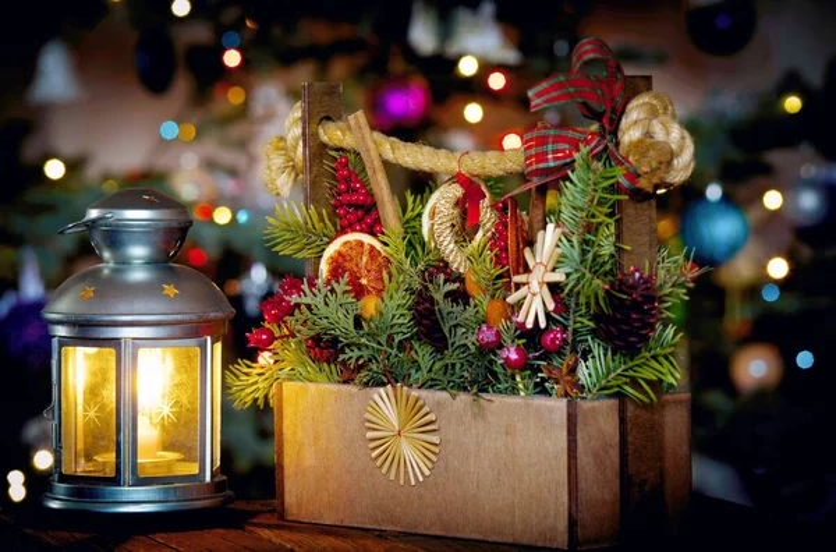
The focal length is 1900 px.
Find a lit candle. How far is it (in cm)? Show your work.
Location: (149, 400)
Endpoints: (146, 459), (152, 349)
Size in the image = sqrt((152 - 146)^2 + (459 - 349)^2) = 110 px
Physical size ≈ 7.4 cm
Depth = focal length * physical size / size in the image = 1900 * 7.4 / 110 = 127.8 cm
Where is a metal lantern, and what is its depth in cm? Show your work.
Location: (135, 367)
Endpoints: (135, 188), (135, 509)
Size in the image = 509 - 188 = 321 px
Physical size ≈ 21.5 cm
Depth = focal length * physical size / size in the image = 1900 * 21.5 / 321 = 127.3 cm
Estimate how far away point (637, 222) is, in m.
1.191
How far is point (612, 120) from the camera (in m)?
1.194
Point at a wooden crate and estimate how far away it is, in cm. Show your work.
Location: (492, 437)
Endpoints: (279, 386), (689, 491)
Size in the image = sqrt((689 - 279)^2 + (491 - 386)^2) = 423 px
Physical size ≈ 26.8 cm
Depth = focal length * physical size / size in the image = 1900 * 26.8 / 423 = 120.4 cm
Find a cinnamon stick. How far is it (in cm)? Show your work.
Location: (375, 172)
Endpoints: (355, 113), (400, 230)
Size in the image = sqrt((400 - 355)^2 + (230 - 113)^2) = 125 px
Physical size ≈ 8.7 cm
Depth = focal length * physical size / size in the image = 1900 * 8.7 / 125 = 132.2 cm
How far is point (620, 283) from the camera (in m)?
1.169
